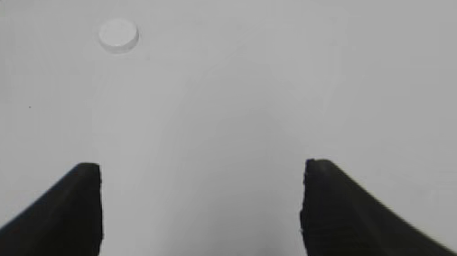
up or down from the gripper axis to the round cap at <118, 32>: Down.
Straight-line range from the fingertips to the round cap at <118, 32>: 357 millimeters.
